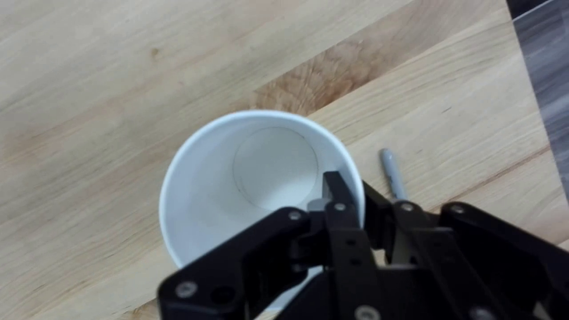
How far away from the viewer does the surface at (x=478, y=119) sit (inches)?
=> 12.1 inches.
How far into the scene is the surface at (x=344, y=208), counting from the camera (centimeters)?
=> 12.7 centimeters.
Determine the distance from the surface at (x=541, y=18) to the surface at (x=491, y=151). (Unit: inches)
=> 47.9 inches.
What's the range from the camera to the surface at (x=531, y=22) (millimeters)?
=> 1169 millimeters.
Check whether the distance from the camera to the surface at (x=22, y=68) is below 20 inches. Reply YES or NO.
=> YES.
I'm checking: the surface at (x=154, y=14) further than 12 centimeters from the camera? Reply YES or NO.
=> YES.
